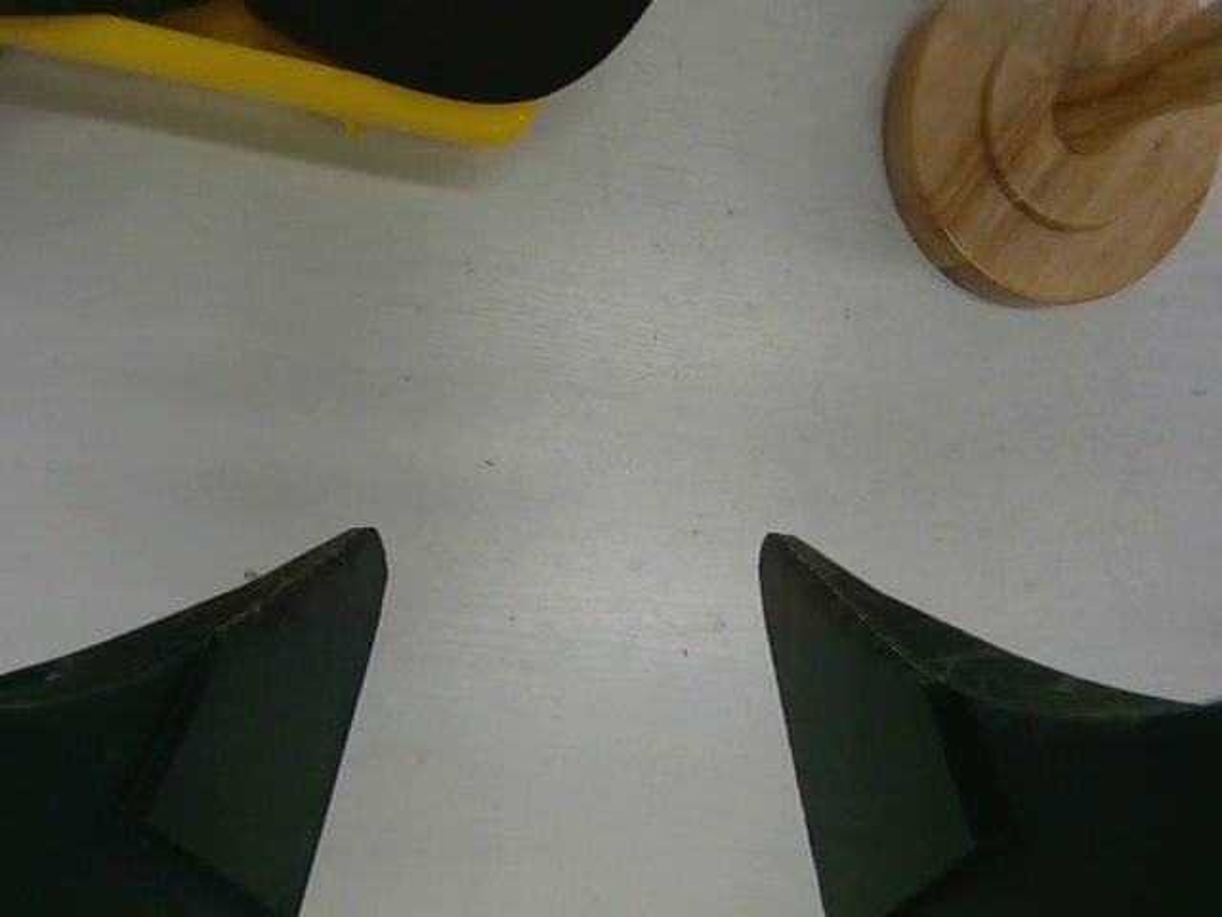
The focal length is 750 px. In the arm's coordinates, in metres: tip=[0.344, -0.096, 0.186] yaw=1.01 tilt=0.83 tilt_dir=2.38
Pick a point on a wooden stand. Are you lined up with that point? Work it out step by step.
Wooden stand: at (1051, 134)
Going straight down, the gripper lands at: (502, 476)
Offset right in the image ≈ 0.225 m
Offset up in the image ≈ 0.141 m
Image right, in the arm's axes = (cos(yaw), sin(yaw)) = (cos(1.01), sin(1.01)) = (0.532, 0.847)
Image up, in the arm's axes = (-sin(yaw), cos(yaw)) = (-0.847, 0.532)
Move = offset right · image right + offset up · image up = 0.225 · (0.532, 0.847) + 0.141 · (-0.847, 0.532) = (0.000, 0.266) m
Goal = tip + move = (0.344, -0.096) + (0.000, 0.266) = (0.344, 0.170) m
Length of the move = √(0.000² + 0.266²) = 0.266 m
Lined up (within 0.02 m)? 0.266 ≥ 0.02, so no
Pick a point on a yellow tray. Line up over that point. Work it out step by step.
Yellow tray: at (214, 46)
Going straight down, the gripper lands at: (502, 476)
Offset right in the image ≈ -0.091 m
Offset up in the image ≈ 0.138 m
Image right, in the arm's axes = (cos(yaw), sin(yaw)) = (cos(1.01), sin(1.01)) = (0.532, 0.847)
Image up, in the arm's axes = (-sin(yaw), cos(yaw)) = (-0.847, 0.532)
Move = offset right · image right + offset up · image up = -0.091 · (0.532, 0.847) + 0.138 · (-0.847, 0.532) = (-0.165, -0.004) m
Goal = tip + move = (0.344, -0.096) + (-0.165, -0.004) = (0.179, -0.100) m
Length of the move = √((-0.165)² + (-0.004)²) = 0.165 m
Lined up before moving (within 0.02 m)? 0.165 ≥ 0.02, so no
